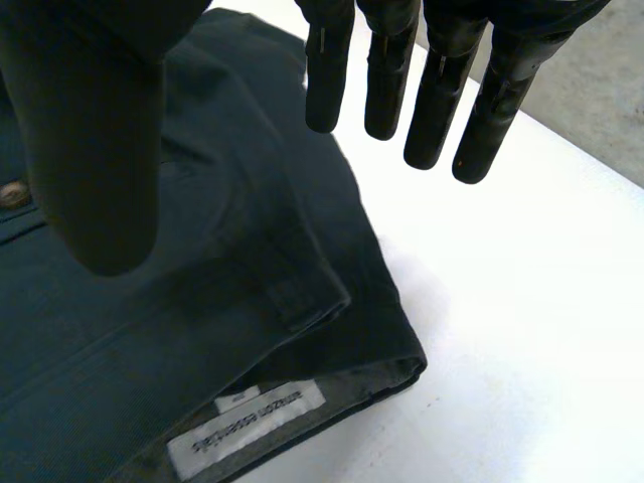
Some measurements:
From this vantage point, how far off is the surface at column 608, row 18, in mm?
497

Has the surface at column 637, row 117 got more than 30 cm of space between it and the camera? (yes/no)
yes

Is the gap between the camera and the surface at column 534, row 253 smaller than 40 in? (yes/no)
yes

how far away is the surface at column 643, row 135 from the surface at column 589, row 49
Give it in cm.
13.3

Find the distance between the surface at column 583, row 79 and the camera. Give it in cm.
53.6

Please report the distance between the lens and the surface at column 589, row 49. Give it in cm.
52.0

